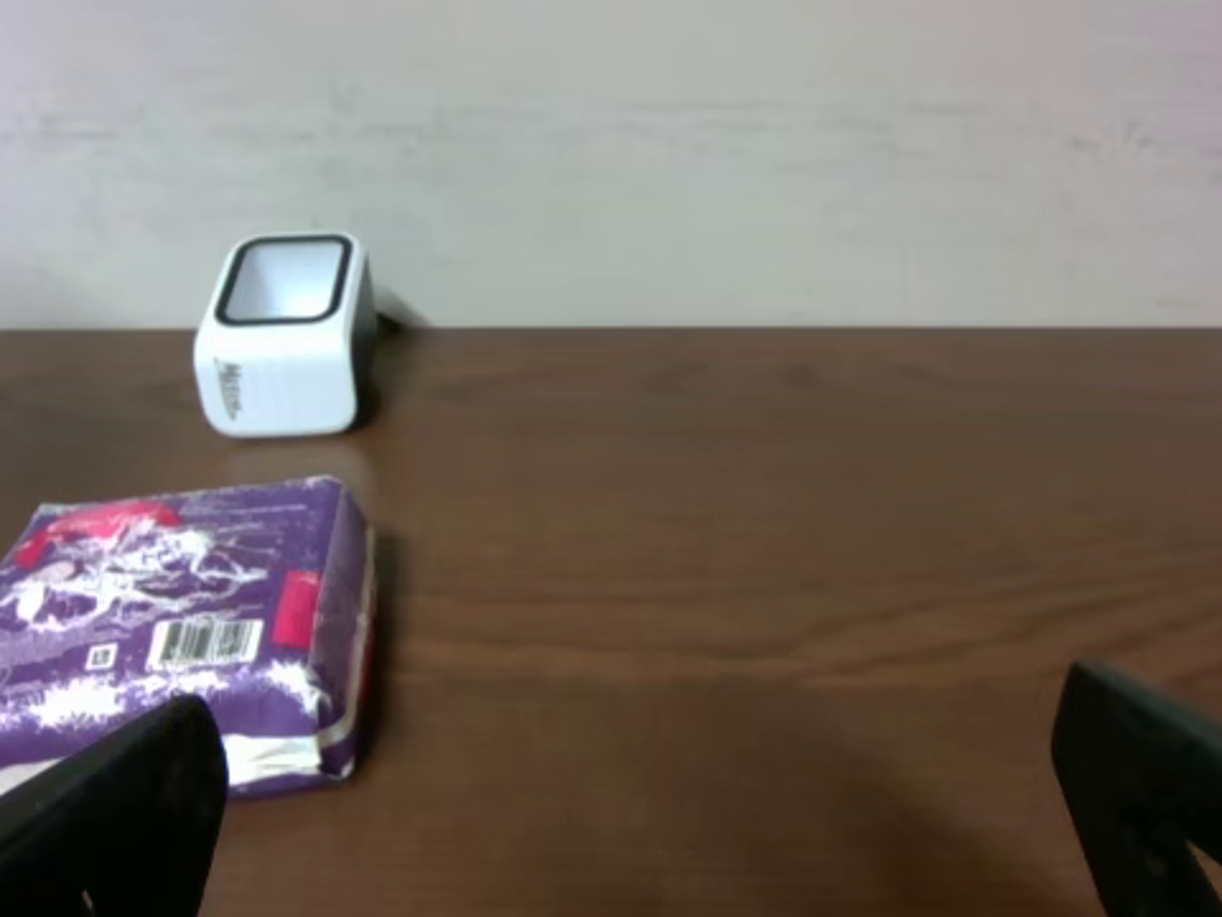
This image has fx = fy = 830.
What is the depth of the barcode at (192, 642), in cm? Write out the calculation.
Physical size ≈ 3.3 cm
Edge pixels: (154, 645), (259, 637)
Size in pixels = √((259 - 154)² + (645 - 637)²) = 105 px
Distance = focal length · physical size / size in pixels = 830 · 3.3 / 105 = 26.1 cm
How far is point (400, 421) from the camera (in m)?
0.496
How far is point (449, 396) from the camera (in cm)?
52.1
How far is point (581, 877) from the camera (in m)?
0.249
